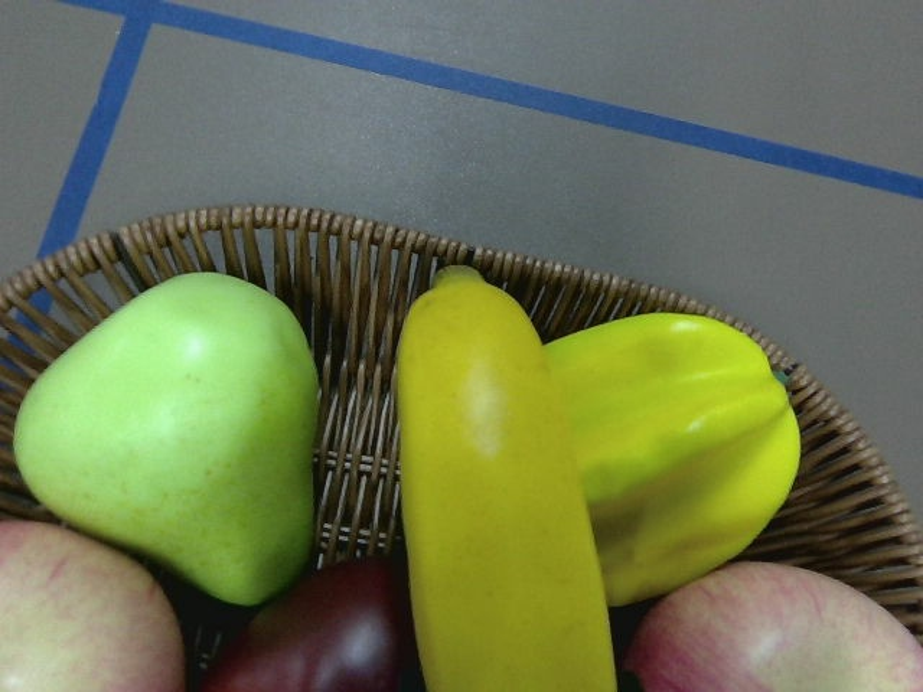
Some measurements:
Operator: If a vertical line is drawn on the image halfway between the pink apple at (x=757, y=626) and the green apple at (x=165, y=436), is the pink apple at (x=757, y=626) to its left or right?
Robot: right
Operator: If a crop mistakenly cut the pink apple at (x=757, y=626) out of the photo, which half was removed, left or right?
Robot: right
